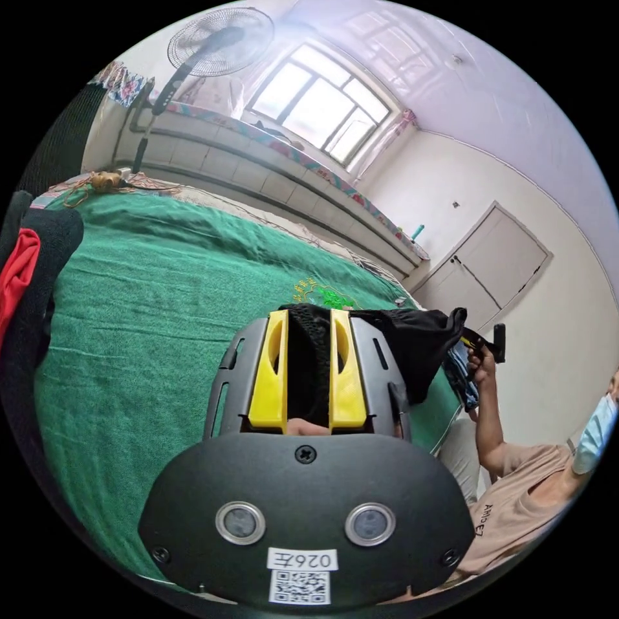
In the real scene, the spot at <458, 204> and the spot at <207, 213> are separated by 348.9 centimetres, point to point.
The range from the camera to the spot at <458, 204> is 207.1 centimetres.
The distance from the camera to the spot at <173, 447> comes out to 12.9 centimetres.
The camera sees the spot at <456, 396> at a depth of 64.3 centimetres.
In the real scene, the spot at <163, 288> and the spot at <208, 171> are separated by 127.8 centimetres, point to point.
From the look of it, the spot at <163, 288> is 25.6 centimetres from the camera.
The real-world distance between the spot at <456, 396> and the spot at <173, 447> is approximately 104.1 centimetres.
